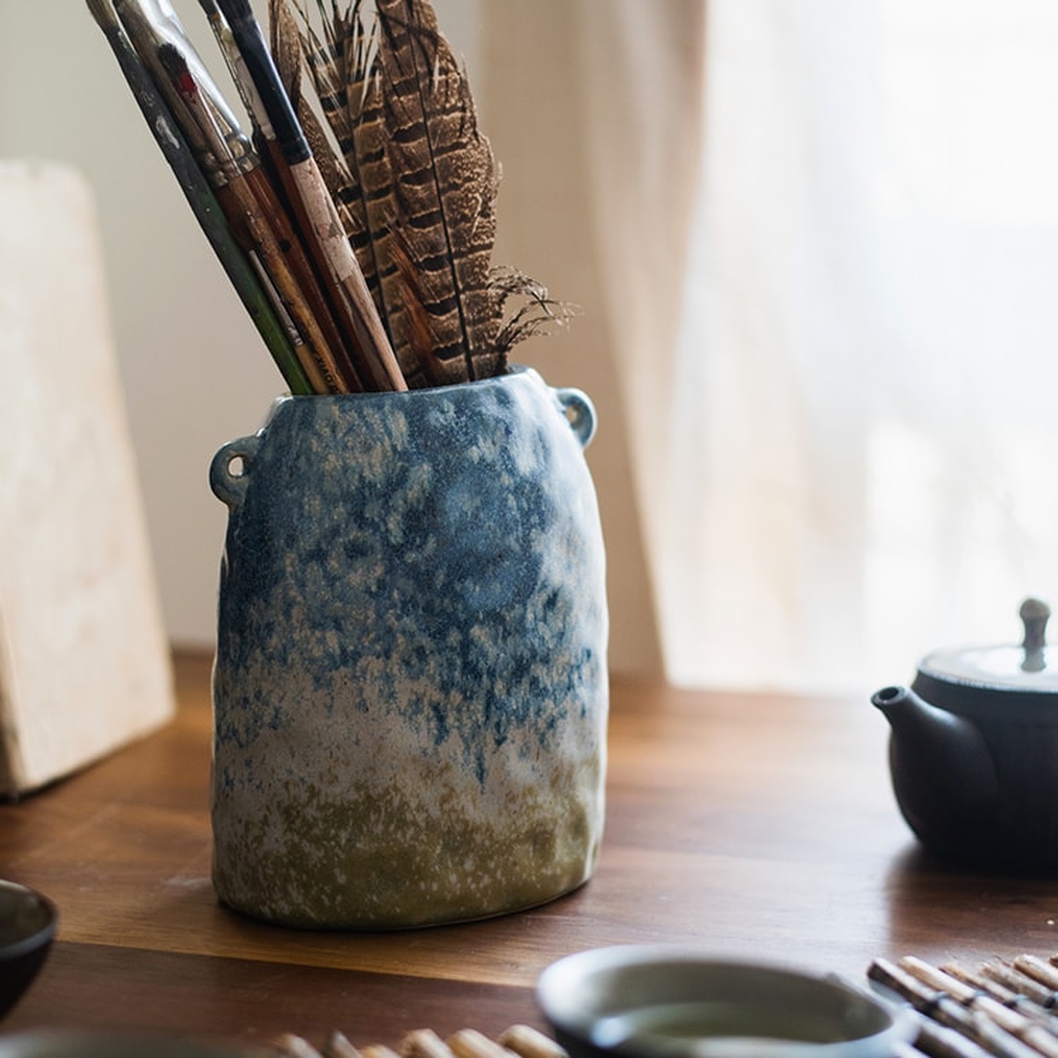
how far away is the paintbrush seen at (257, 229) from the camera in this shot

875 mm, roughly.

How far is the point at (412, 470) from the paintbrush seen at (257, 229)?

That's roughly 106 mm.

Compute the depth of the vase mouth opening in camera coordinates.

Looks like 895 mm.

